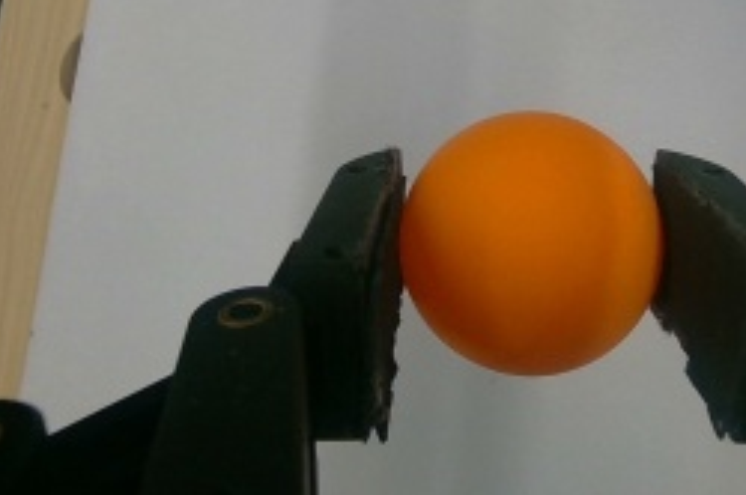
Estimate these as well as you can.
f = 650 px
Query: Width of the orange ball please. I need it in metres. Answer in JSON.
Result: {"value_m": 0.033}
